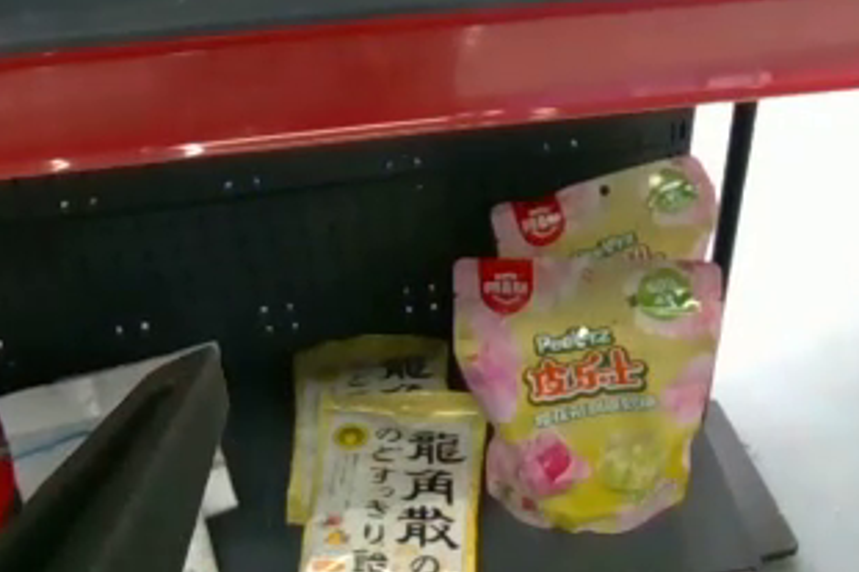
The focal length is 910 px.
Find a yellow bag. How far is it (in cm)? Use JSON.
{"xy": [399, 462], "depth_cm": 69.5}
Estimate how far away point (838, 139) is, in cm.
190.4
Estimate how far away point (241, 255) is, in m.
0.750
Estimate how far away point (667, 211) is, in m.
0.642
